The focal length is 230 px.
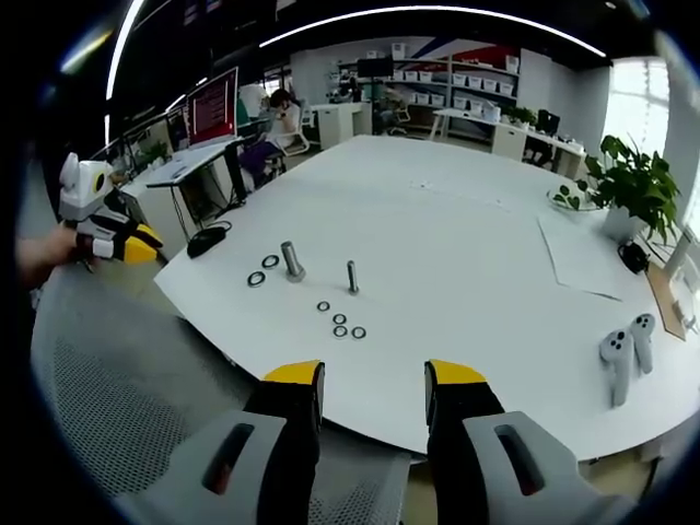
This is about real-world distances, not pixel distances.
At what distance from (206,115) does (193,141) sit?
0.142 meters

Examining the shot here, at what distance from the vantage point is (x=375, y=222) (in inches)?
18.70

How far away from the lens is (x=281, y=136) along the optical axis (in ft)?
6.744

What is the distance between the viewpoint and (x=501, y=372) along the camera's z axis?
228mm

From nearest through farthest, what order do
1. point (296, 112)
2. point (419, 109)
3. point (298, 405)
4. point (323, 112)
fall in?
point (298, 405), point (296, 112), point (323, 112), point (419, 109)

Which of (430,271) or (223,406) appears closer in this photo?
(223,406)

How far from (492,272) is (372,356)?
0.246 m

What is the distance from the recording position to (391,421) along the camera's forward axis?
0.664 feet

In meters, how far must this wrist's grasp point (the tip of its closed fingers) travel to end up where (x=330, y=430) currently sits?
0.153

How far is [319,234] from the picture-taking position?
45.5 cm

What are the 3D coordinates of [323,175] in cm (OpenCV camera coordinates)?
(-13.5, -27.3, 69.5)

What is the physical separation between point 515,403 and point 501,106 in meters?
3.491

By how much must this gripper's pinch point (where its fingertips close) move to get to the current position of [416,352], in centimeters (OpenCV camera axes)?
(5.1, 5.8, 13.6)

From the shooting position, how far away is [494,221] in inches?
18.39

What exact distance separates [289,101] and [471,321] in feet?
8.209

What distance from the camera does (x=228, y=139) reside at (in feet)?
1.789

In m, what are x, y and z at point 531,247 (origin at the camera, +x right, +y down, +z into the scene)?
(0.349, -0.028, 0.397)

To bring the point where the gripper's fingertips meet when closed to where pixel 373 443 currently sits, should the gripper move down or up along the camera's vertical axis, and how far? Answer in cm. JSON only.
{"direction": "down", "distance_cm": 13.7}

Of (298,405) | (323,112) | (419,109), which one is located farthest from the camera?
(419,109)

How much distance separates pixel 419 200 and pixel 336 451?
0.523 m

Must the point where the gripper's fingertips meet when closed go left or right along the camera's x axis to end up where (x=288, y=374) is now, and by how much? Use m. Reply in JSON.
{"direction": "left", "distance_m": 0.045}

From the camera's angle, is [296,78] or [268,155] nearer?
[268,155]

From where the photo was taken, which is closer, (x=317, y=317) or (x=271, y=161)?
(x=317, y=317)

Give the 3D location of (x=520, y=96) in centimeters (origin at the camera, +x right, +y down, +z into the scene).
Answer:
(308.4, -327.8, 292.8)

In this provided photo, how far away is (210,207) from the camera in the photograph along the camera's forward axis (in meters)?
1.893

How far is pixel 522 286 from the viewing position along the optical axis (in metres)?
0.326

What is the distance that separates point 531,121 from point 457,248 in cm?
316.5
